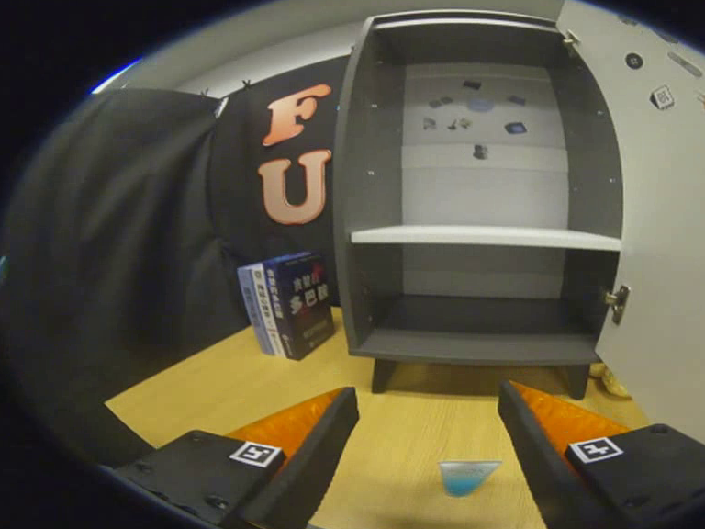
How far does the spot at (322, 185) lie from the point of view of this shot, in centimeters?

102.2 centimeters

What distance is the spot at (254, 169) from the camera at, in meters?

1.161 meters

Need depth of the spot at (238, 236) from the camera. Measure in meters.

1.239 meters

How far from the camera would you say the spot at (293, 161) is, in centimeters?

106.8 centimeters

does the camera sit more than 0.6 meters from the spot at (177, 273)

Yes

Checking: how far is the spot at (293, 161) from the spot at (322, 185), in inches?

7.3 inches

